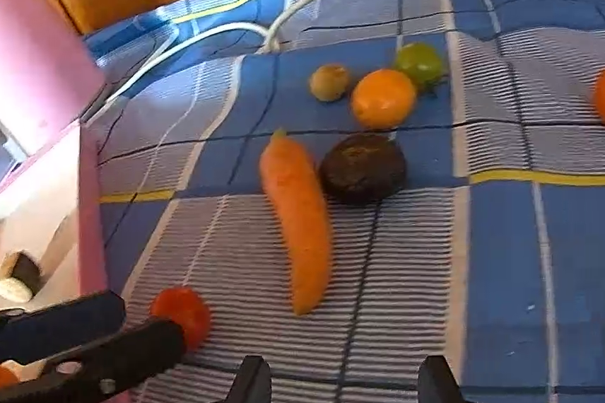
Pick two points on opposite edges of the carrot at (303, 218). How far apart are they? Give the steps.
Real size ≈ 2.3 cm
Edge pixels: (279, 225), (327, 213)
Apparent size = √((327 − 279)² + (225 − 213)²) = 49 px
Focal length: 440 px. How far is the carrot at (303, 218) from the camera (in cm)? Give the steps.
Distance from the camera = focal length × real size / apparent size = 440 × 2.3 / 49 = 20.7 cm
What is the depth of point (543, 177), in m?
0.198
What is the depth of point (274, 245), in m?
0.217
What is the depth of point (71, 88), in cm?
36.2
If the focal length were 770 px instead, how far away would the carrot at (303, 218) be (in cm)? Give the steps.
Distance from the camera = focal length × real size / apparent size = 770 × 2.3 / 49 = 36.1 cm
